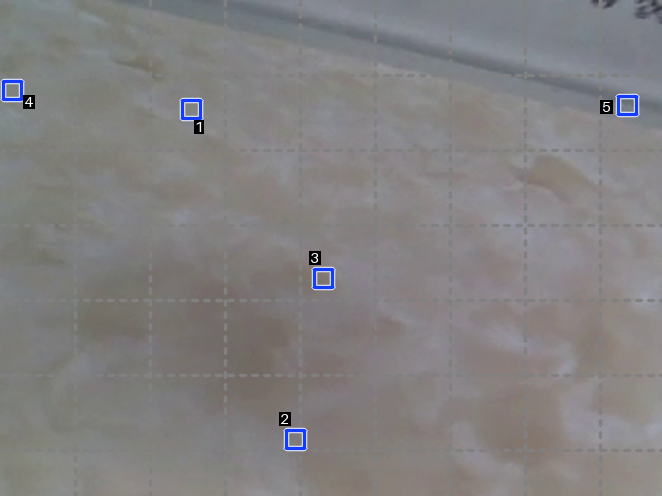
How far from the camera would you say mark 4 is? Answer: ~0.367 metres
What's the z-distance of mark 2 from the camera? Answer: ~0.277 metres
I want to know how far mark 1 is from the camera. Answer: ~0.375 metres
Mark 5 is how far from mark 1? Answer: ~0.244 metres
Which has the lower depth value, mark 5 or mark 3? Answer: mark 3
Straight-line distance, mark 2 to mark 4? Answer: ~0.221 metres
